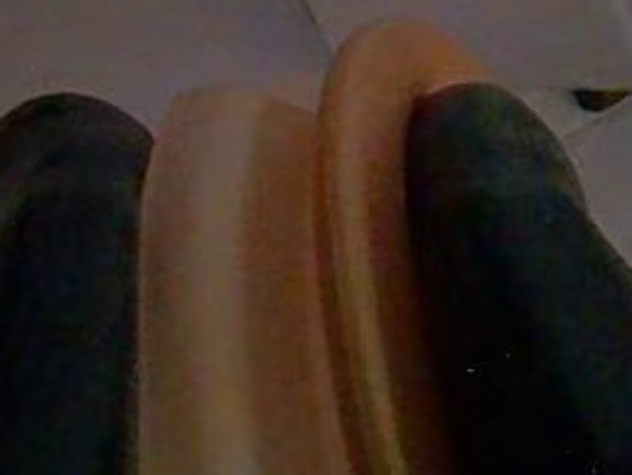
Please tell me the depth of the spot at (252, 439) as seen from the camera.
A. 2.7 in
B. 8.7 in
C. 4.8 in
A

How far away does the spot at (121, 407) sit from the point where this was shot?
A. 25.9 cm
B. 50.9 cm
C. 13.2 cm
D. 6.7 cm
D

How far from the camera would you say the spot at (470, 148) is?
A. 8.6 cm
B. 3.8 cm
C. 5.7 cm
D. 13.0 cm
A

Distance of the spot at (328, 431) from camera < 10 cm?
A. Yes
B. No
A

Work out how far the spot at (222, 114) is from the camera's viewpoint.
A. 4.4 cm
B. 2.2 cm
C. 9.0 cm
C

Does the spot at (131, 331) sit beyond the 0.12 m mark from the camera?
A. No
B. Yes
A

